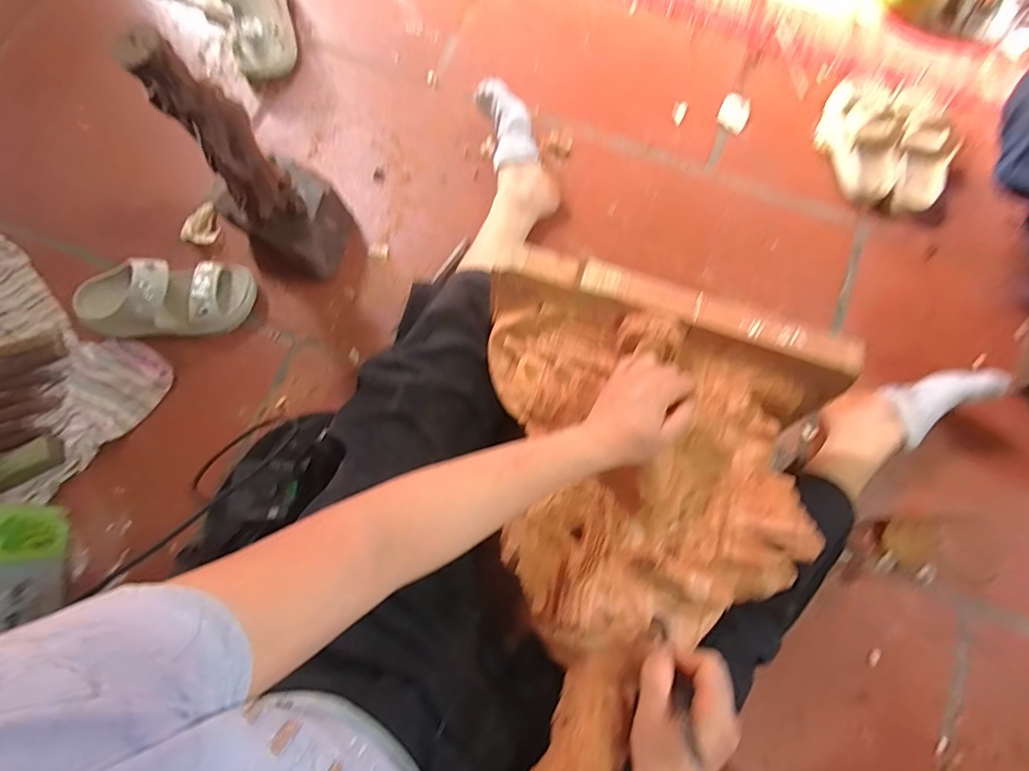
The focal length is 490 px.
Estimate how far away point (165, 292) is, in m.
0.670
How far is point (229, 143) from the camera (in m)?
0.572
